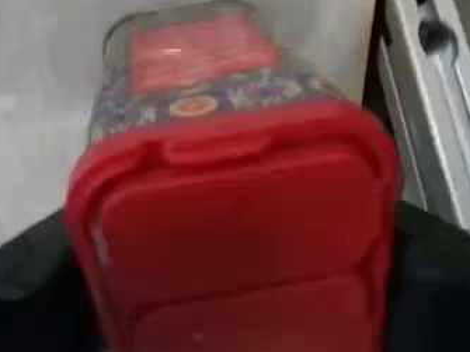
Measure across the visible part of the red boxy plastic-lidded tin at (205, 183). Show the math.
Real size ≈ 4.7 cm
Edges: (70, 183), (396, 183)
Apparent size = 396 - 70 = 326 px
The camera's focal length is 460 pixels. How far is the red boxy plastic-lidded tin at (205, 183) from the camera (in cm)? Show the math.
Distance = focal length × real size / apparent size = 460 × 4.7 / 326 = 6.6 cm
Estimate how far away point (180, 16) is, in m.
0.136
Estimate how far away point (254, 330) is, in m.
0.073
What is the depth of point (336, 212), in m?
0.067
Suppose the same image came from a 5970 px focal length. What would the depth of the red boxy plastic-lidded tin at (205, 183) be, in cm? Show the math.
Distance = focal length × real size / apparent size = 5970 × 4.7 / 326 = 86.1 cm
